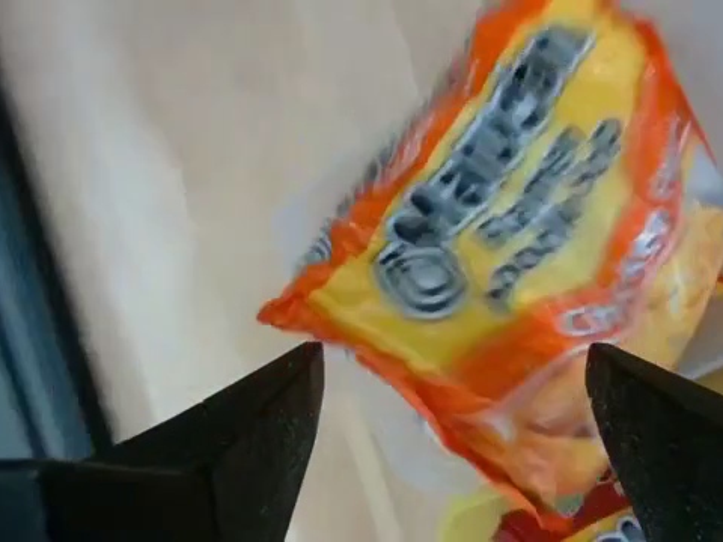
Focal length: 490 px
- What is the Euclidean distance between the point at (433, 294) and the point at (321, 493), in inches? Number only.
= 7
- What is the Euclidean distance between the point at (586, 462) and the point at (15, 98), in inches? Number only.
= 15
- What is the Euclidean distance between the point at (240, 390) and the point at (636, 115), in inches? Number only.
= 5
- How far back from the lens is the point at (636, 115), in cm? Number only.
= 13
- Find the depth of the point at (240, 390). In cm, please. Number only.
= 8
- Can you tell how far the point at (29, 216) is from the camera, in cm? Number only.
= 33
